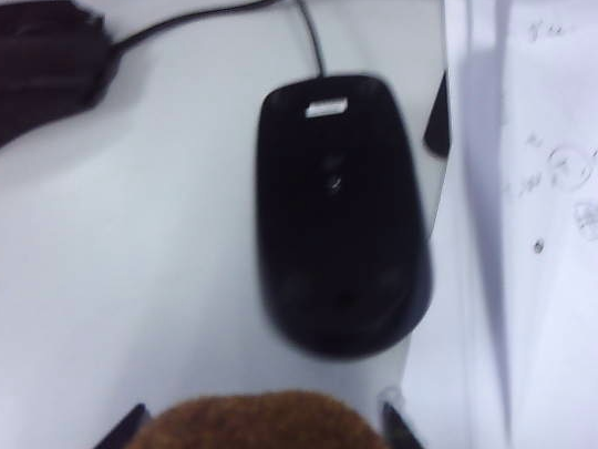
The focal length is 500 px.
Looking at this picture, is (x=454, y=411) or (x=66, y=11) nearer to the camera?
(x=454, y=411)

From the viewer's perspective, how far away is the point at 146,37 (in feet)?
0.843

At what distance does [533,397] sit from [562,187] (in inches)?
3.05

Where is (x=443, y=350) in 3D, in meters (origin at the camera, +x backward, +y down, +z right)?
(-0.166, 0.042, 0.048)

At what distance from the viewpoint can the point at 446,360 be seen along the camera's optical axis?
0.164 m

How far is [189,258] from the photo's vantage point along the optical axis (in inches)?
7.72

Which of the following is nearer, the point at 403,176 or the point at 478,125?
the point at 403,176

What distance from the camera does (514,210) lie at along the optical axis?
0.604 ft

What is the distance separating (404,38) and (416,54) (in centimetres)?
1.2

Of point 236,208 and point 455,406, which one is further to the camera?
point 236,208

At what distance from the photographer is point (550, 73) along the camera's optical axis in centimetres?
20.9

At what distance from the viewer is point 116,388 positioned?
0.177m

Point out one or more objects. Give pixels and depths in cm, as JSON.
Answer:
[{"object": "upside-down mouse", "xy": [342, 213], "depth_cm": 15.4}, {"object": "kiwi", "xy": [256, 439], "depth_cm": 7.2}]

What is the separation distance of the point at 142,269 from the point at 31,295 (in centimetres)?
4.4

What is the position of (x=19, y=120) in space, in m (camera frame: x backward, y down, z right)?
(-0.218, -0.044, -0.119)

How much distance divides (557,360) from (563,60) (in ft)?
0.419

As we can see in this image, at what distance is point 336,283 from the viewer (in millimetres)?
143

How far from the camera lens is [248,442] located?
0.072 meters
